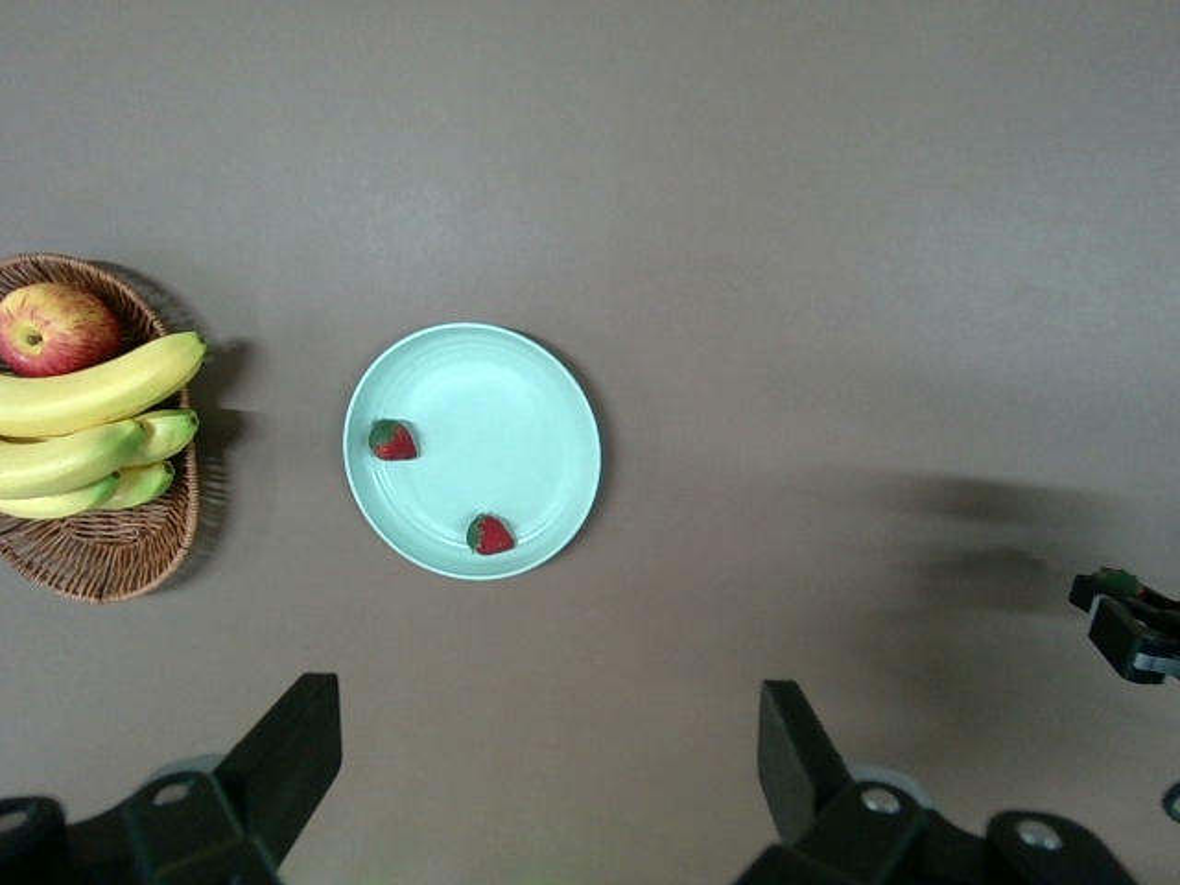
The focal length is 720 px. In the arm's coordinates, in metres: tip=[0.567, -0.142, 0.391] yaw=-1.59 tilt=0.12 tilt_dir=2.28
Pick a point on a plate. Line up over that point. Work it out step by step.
Plate: pixel (498, 415)
Spot straight below the gripper: (629, 443)
Error right in the image: about -0.100 m
Error up in the image: about 0.023 m
Image right, in the arm's axes = (cos(yaw), sin(yaw)) = (cos(-1.59), sin(-1.59)) = (-0.019, -1.000)
Image up, in the arm's axes = (-sin(yaw), cos(yaw)) = (1.000, -0.019)
Move = error right * image right + error up * image up = -0.100 * (-0.019, -1.000) + 0.023 * (1.000, -0.019) = (0.025, 0.100) m
New position = tip + move = (0.567, -0.142) + (0.025, 0.100) = (0.592, -0.042) m
Distance to move = sqrt(0.025^2 + 0.100^2) = 0.103 m
Lined up before the move (within 0.02 m)? 0.103 >= 0.02, so no
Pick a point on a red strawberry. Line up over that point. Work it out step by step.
Red strawberry: pixel (391, 441)
Spot straight below the gripper: (629, 443)
Error right in the image: about -0.178 m
Error up in the image: about 0.007 m
Image right, in the arm's axes = (cos(yaw), sin(yaw)) = (cos(-1.59), sin(-1.59)) = (-0.019, -1.000)
Image up, in the arm's axes = (-sin(yaw), cos(yaw)) = (1.000, -0.019)
Move = error right * image right + error up * image up = -0.178 * (-0.019, -1.000) + 0.007 * (1.000, -0.019) = (0.010, 0.178) m
New position = tip + move = (0.567, -0.142) + (0.010, 0.178) = (0.577, 0.036) m
Distance to move = sqrt(0.010^2 + 0.178^2) = 0.178 m
Lined up before the move (within 0.02 m)? 0.178 >= 0.02, so no
